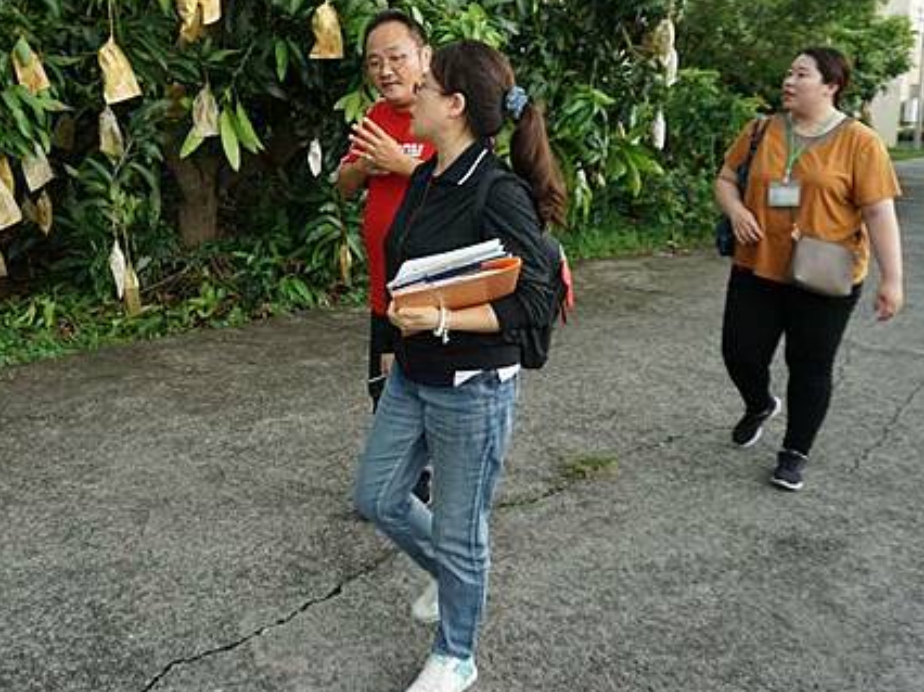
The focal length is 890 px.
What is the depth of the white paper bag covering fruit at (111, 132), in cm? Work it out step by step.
Edges: (109, 106), (112, 158)
Real size ≈ 27.6 cm
Size in the image = √((112 − 109)² + (158 − 106)²) = 52 px
Depth = focal length × real size / size in the image = 890 × 27.6 / 52 = 472.4 cm
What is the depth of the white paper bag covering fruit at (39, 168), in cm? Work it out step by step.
Edges: (29, 152), (43, 187)
Real size ≈ 18.9 cm
Size in the image = √((43 − 29)² + (187 − 152)²) = 38 px
Depth = focal length × real size / size in the image = 890 × 18.9 / 38 = 442.7 cm
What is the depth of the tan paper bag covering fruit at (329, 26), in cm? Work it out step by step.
Edges: (327, 1), (327, 60)
Real size ≈ 29.3 cm
Size in the image = 60 − 1 = 59 px
Depth = focal length × real size / size in the image = 890 × 29.3 / 59 = 442.0 cm
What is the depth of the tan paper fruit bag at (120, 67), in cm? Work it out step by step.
Edges: (109, 37), (131, 99)
Real size ≈ 32.5 cm
Size in the image = √((131 − 109)² + (99 − 37)²) = 66 px
Depth = focal length × real size / size in the image = 890 × 32.5 / 66 = 438.3 cm
